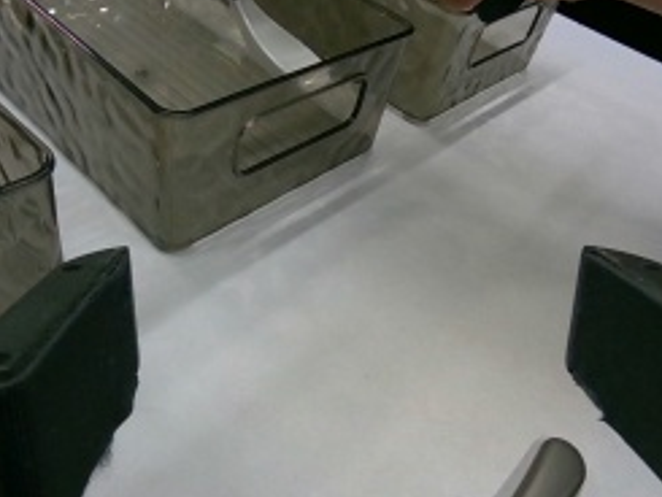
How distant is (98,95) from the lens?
0.236 m

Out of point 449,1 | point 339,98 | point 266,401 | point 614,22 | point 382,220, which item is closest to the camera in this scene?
point 266,401

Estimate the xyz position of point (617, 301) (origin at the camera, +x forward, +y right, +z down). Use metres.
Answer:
(0.087, 0.042, 0.008)

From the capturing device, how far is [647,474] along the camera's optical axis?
23.6cm

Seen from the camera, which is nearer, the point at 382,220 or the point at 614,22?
the point at 382,220

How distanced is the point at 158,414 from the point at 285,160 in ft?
0.425

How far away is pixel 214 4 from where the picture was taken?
0.393m

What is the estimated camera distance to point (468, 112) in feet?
1.315

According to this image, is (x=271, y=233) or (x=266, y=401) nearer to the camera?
(x=266, y=401)

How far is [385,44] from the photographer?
0.280m

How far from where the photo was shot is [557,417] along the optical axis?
24.6 cm

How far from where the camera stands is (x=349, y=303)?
0.265 meters

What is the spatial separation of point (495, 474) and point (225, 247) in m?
0.148

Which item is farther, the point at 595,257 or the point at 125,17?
the point at 125,17

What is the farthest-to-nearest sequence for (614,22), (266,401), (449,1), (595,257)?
1. (614,22)
2. (449,1)
3. (266,401)
4. (595,257)

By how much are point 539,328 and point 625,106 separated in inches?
10.31

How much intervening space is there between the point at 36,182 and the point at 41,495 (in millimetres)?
131

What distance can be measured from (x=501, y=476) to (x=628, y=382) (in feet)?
0.500

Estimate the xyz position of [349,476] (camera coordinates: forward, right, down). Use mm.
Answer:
(210, 7, 81)

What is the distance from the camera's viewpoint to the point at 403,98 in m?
0.374

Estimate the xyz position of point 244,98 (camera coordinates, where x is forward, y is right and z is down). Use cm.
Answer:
(22.6, -3.4, -5.8)

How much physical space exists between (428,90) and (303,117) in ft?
0.259

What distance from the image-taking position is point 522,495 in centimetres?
21.8
